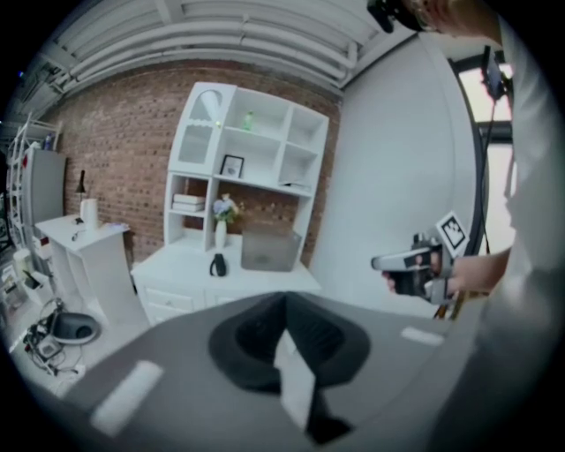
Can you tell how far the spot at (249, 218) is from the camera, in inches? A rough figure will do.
approximately 45 in
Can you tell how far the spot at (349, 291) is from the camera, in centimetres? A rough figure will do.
approximately 87 cm
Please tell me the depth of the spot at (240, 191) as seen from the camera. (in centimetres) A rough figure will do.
approximately 108 cm
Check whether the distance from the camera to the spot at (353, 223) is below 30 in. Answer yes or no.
no
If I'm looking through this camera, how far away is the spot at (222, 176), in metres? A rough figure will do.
approximately 0.75 m
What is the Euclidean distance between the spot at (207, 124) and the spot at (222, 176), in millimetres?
approximately 351 mm
